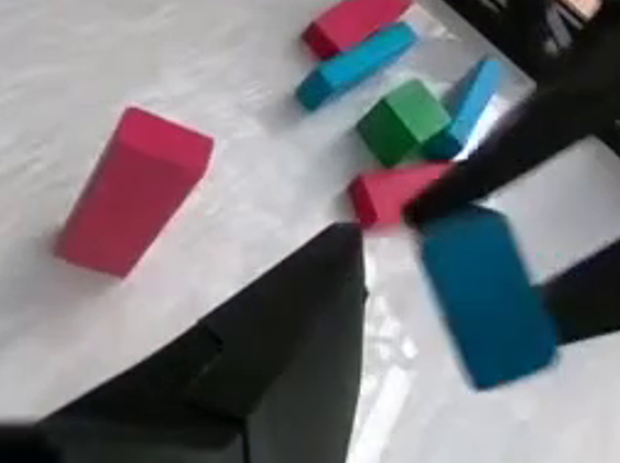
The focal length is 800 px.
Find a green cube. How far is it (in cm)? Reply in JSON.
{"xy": [405, 121], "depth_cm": 39.2}
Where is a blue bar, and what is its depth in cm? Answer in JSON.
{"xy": [356, 64], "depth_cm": 40.5}
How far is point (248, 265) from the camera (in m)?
0.345
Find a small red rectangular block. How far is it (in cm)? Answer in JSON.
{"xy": [383, 189], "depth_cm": 38.1}
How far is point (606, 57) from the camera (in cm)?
14.8
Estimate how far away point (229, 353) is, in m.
0.070
